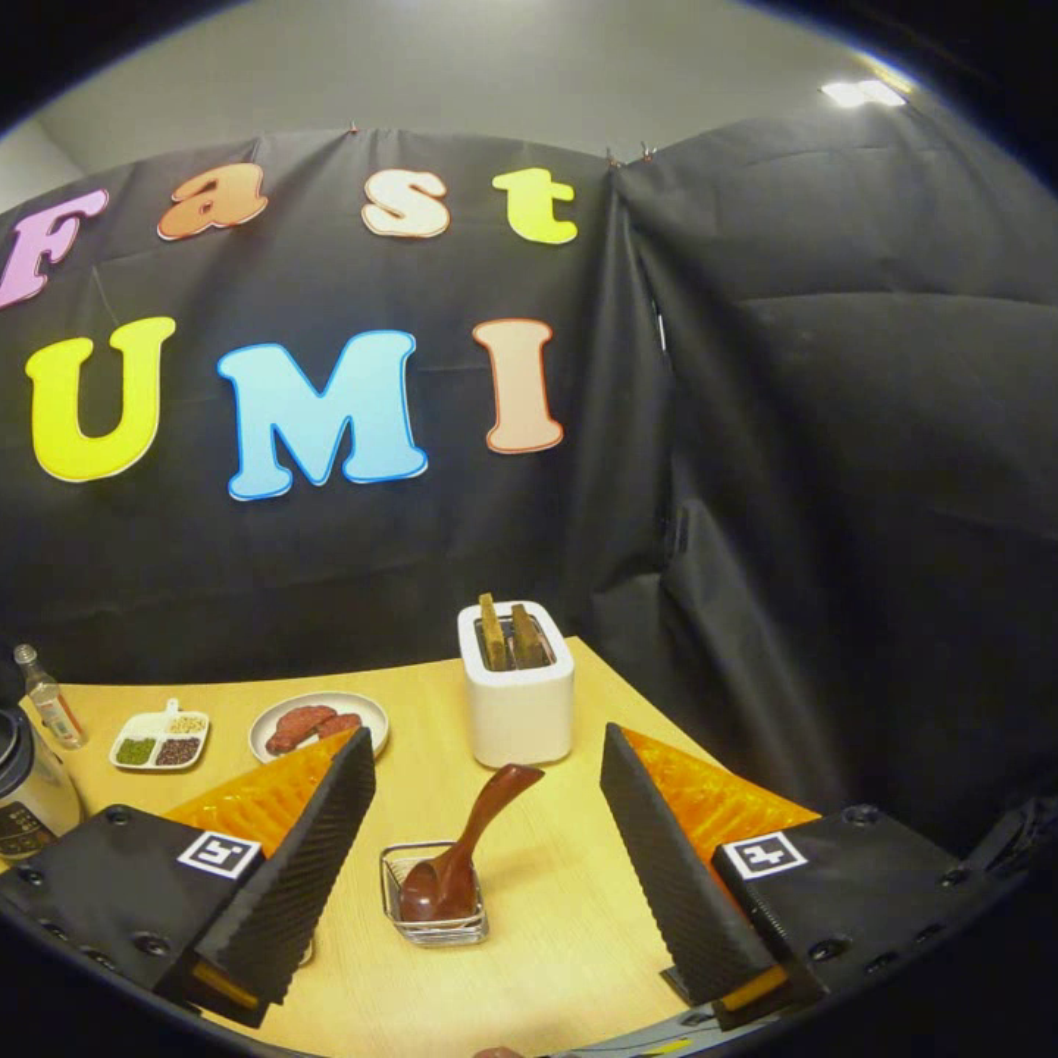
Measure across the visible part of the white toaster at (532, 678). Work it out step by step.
True size: about 12.1 cm
Edges: (466, 683), (574, 676)
Size in pixels = sqrt((574 - 466)^2 + (683 - 676)^2) = 108 px
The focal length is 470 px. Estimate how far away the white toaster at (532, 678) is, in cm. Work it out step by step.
Distance = focal length * true size / size in pixels = 470 * 12.1 / 108 = 52.7 cm
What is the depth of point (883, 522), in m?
0.59
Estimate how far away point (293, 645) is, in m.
0.82
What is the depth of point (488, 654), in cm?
55.0
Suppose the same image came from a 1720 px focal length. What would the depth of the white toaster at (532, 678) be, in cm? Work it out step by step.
Distance = focal length * true size / size in pixels = 1720 * 12.1 / 108 = 192.7 cm
